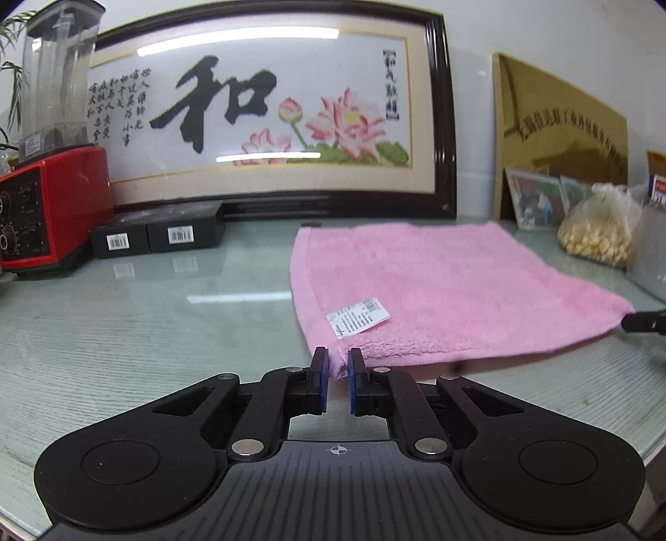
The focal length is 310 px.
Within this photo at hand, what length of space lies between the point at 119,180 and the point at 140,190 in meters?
0.056

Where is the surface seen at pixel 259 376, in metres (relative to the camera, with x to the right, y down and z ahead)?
(-0.053, 0.062, 0.193)

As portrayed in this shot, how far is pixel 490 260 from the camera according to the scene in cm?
34.8

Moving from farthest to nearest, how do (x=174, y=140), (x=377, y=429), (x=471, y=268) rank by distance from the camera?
1. (x=174, y=140)
2. (x=471, y=268)
3. (x=377, y=429)

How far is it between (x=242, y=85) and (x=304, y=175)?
0.214m

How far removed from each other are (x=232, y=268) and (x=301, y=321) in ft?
0.493

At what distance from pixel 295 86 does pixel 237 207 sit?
9.64 inches

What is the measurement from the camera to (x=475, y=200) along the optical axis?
2.108 ft

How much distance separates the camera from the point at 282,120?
490mm

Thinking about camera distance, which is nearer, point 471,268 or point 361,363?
point 361,363

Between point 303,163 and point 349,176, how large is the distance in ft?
0.274

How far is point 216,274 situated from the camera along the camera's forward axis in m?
0.328

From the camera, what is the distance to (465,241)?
1.369 ft

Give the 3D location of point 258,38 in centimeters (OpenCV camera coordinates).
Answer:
(-15.4, -45.9, 43.8)

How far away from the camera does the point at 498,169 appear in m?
0.591

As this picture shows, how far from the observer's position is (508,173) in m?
0.571

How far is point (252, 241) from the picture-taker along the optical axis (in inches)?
16.95

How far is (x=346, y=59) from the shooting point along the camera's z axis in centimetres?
47.4

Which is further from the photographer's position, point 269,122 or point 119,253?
point 269,122

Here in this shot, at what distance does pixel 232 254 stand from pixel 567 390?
15.26 inches

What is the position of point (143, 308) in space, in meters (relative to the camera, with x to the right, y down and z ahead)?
(-0.188, 0.026, 0.254)

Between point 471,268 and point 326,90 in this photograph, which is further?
point 326,90

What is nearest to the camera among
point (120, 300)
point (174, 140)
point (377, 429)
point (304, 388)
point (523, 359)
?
point (304, 388)
